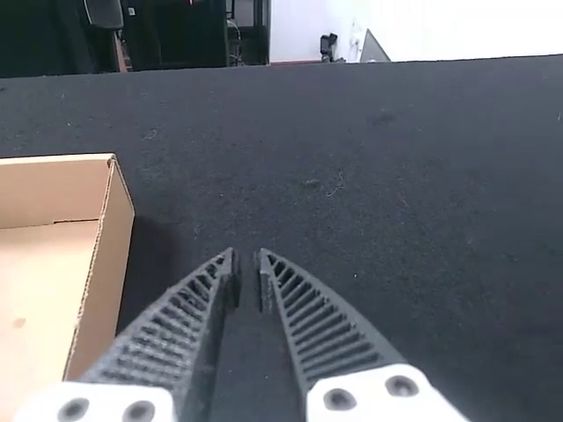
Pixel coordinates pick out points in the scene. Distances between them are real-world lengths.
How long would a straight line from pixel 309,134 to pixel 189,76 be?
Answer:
It's about 0.147 m.
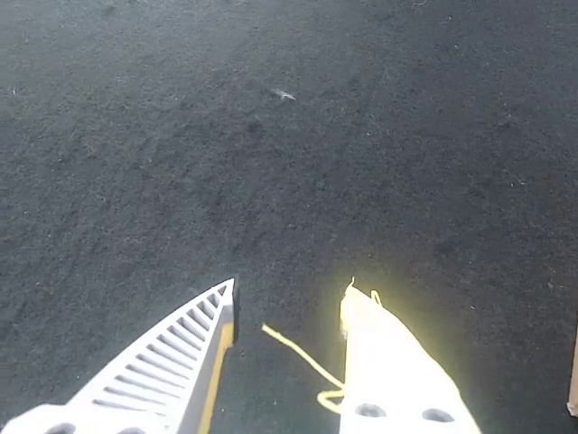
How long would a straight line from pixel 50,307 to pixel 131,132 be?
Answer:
It's about 0.114 m.
